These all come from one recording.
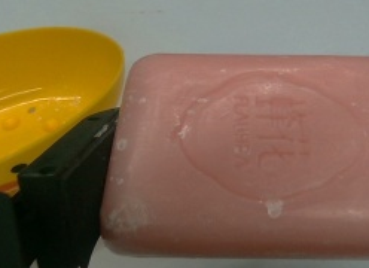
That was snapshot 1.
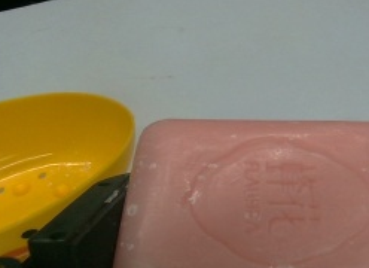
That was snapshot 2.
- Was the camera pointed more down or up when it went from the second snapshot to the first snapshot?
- down
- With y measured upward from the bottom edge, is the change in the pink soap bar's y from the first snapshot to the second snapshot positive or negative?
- negative
